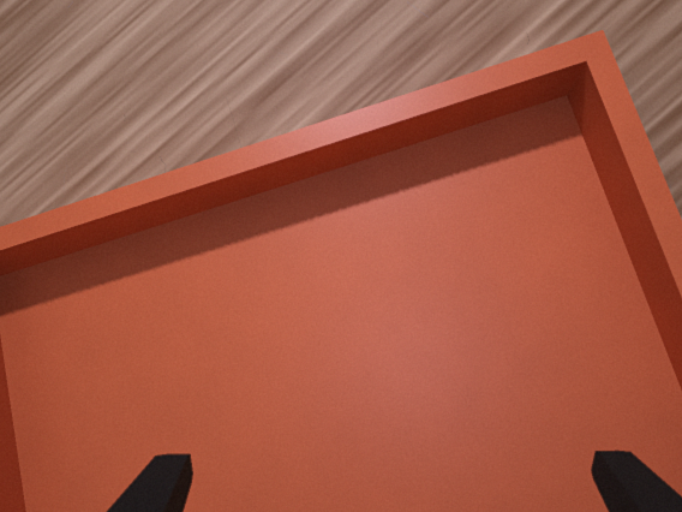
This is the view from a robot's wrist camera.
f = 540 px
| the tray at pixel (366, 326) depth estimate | 17.5 centimeters |
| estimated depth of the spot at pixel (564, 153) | 17.3 centimeters |
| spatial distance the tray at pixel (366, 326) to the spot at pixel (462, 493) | 5.8 centimeters |
